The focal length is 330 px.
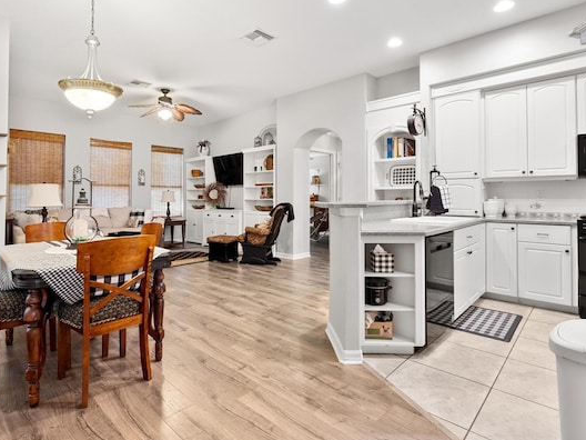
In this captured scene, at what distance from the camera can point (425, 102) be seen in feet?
14.8

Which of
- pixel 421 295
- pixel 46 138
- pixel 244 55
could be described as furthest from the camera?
pixel 46 138

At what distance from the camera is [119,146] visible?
24.8 feet

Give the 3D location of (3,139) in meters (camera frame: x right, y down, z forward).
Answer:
(-3.06, -0.85, 3.31)

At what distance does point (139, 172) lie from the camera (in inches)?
312

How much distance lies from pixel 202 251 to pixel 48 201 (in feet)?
13.3

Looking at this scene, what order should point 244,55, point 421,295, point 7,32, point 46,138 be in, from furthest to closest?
1. point 46,138
2. point 244,55
3. point 7,32
4. point 421,295

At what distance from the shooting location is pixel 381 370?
2291 millimetres

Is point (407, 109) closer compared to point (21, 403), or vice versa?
point (21, 403)

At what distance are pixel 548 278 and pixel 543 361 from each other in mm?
1506

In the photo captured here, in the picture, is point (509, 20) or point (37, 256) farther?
point (509, 20)

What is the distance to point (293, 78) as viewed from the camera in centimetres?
547

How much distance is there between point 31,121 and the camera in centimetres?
621

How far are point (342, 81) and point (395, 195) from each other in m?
2.07

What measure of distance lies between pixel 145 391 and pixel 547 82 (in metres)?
4.75

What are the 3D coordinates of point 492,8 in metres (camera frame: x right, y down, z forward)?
(2.05, -2.19, 3.56)

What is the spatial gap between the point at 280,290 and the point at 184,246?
15.1 feet

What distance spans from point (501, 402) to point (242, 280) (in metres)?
3.32

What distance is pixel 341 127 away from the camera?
18.4 ft

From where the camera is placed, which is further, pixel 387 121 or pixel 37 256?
pixel 387 121

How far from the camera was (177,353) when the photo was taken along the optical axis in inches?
96.2

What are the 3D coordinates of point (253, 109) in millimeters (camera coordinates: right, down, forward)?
(-899, -2484, 7402)

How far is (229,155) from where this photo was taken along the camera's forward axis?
7705mm
